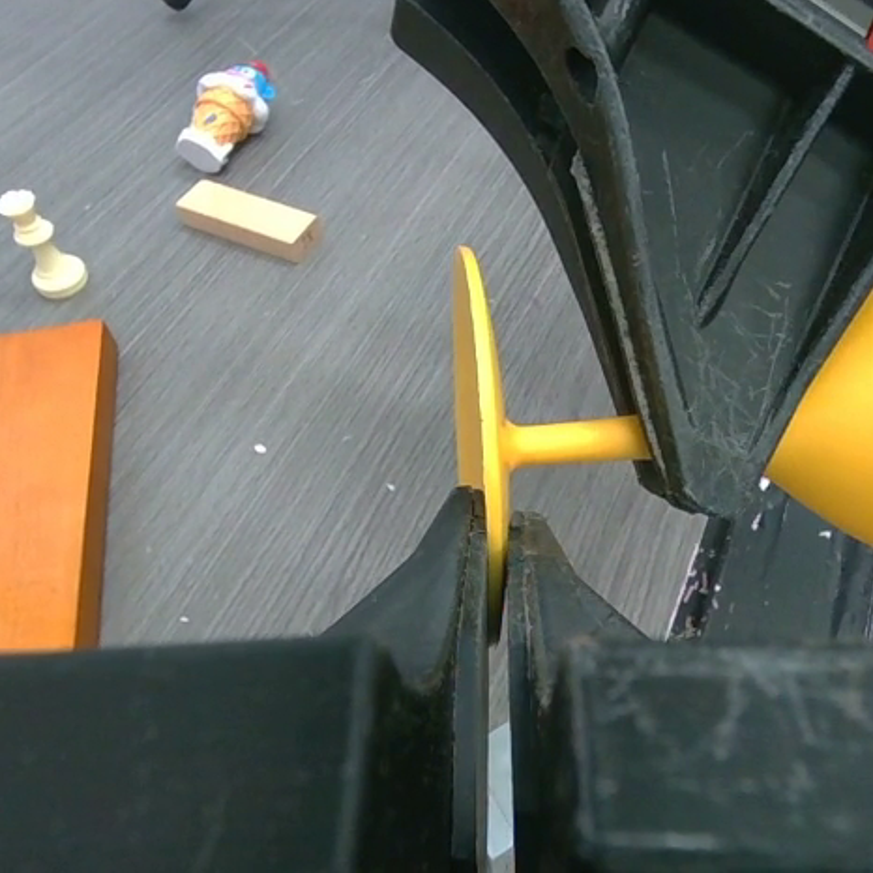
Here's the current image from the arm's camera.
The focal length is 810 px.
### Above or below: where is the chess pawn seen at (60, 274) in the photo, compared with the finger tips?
above

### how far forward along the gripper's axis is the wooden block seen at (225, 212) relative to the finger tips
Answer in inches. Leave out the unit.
11.1

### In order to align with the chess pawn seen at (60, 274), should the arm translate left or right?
left

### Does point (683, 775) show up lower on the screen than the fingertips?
yes

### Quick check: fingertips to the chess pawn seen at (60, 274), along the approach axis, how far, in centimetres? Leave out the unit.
23.8

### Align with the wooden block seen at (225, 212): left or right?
left

